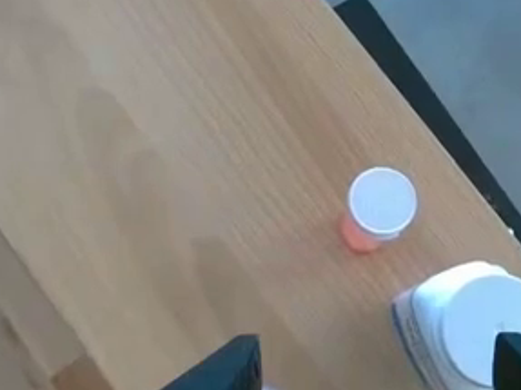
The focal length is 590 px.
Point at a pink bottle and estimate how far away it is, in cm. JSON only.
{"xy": [378, 207], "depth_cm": 22.6}
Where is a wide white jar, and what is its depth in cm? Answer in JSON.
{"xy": [476, 329], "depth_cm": 20.0}
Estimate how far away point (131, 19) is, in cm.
29.3
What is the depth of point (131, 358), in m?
0.271
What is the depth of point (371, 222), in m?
0.225
